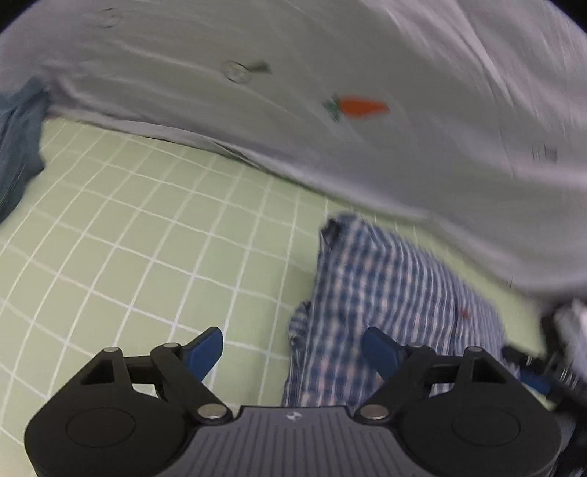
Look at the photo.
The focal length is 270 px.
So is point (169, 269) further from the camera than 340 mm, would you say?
no
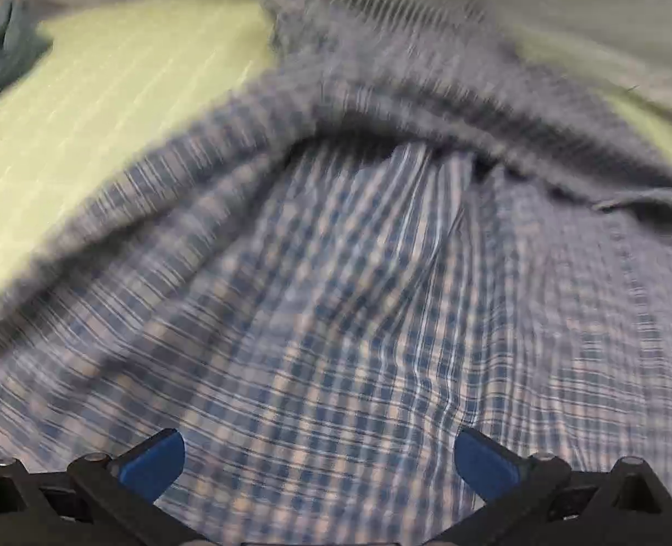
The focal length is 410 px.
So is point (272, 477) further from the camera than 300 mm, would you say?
no
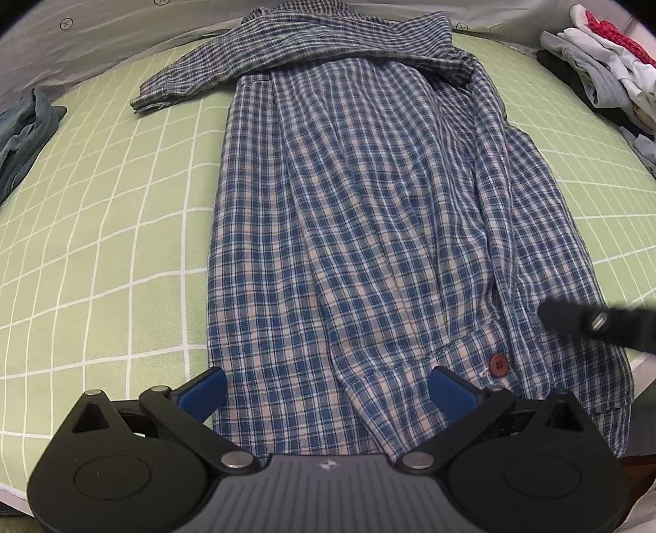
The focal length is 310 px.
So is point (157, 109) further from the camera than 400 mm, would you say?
no
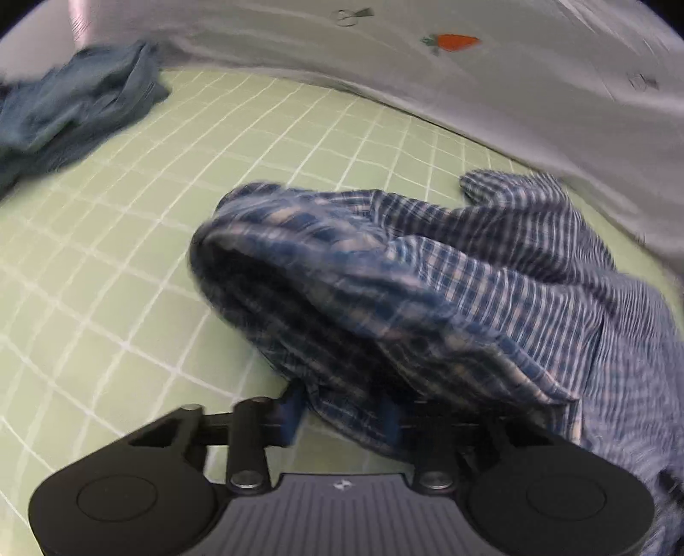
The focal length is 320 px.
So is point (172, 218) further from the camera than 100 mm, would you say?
yes
